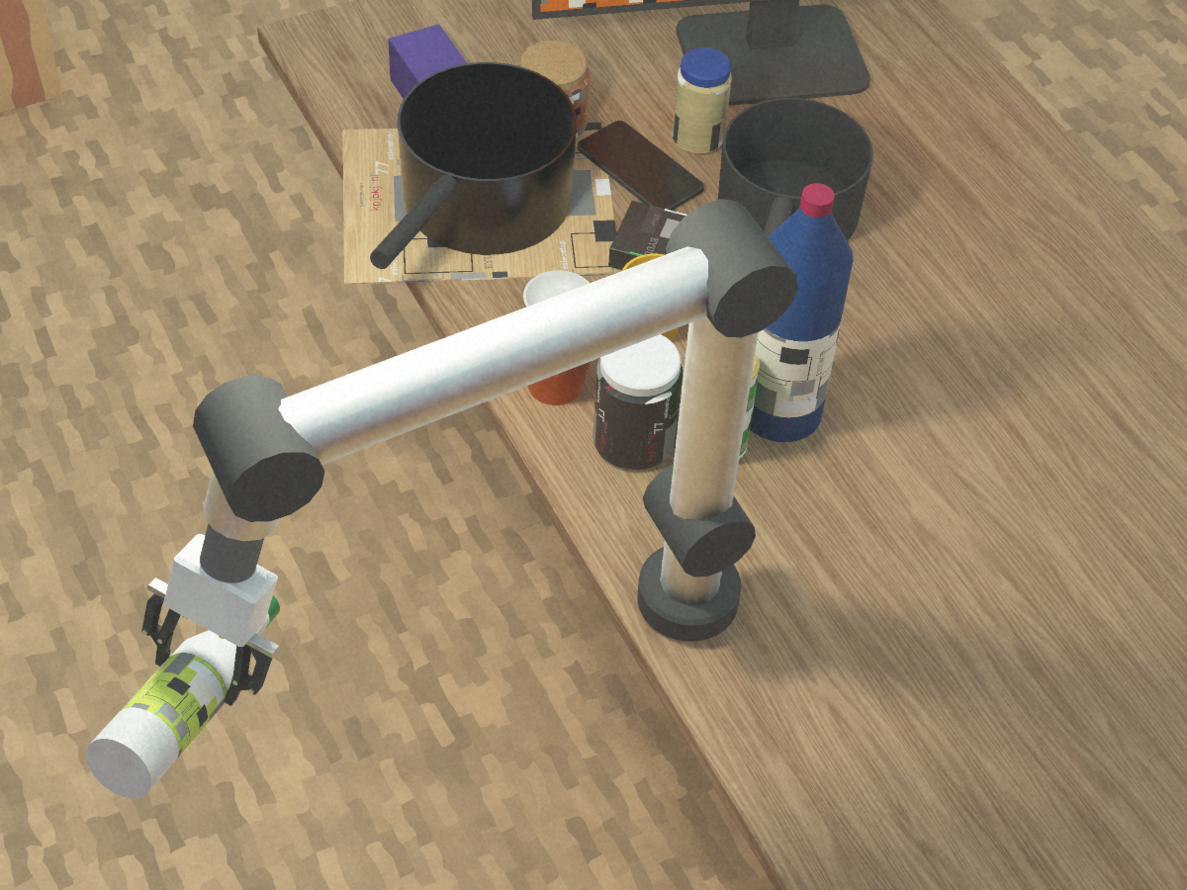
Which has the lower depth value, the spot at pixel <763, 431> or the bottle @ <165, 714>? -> the bottle @ <165, 714>
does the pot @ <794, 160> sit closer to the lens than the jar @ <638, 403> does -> no
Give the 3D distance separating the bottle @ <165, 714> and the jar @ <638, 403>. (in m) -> 0.59m
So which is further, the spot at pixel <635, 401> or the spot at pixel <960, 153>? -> the spot at pixel <960, 153>
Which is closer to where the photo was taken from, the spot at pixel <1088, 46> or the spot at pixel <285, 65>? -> the spot at pixel <285, 65>
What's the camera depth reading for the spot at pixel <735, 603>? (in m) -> 1.86m
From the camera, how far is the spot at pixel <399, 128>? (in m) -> 2.15m
